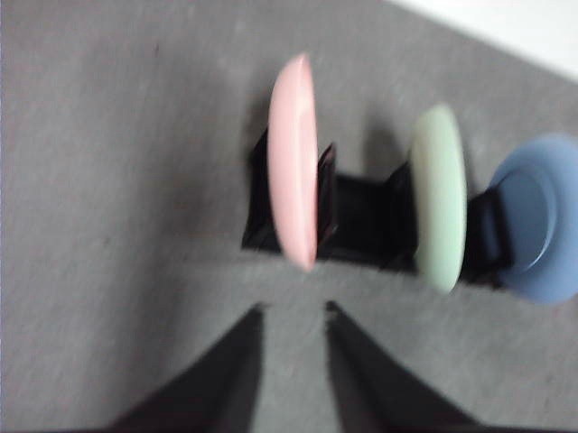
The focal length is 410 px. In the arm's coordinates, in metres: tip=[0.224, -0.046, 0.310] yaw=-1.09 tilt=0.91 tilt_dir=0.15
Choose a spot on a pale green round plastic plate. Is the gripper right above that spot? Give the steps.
Pale green round plastic plate: pixel (436, 153)
Where the gripper would land: (171, 394)
Offset right in the picture ≈ 0.185 m
Offset up in the picture ≈ 0.193 m
Picture right, in the arm's axes = (cos(yaw), sin(yaw)) = (cos(-1.09), sin(-1.09)) = (0.462, -0.887)
Picture up, in the arm's axes = (-sin(yaw), cos(yaw)) = (0.887, 0.462)
Move = offset right × picture right + offset up × picture up = 0.185 × (0.462, -0.887) + 0.193 × (0.887, 0.462) = (0.257, -0.075) m
New position = tip + move = (0.224, -0.046) + (0.257, -0.075) = (0.481, -0.121) m
Length of the move = √(0.257² + (-0.075)²) = 0.268 m
Lined up (within 0.02 m)? 0.268 ≥ 0.02, so no
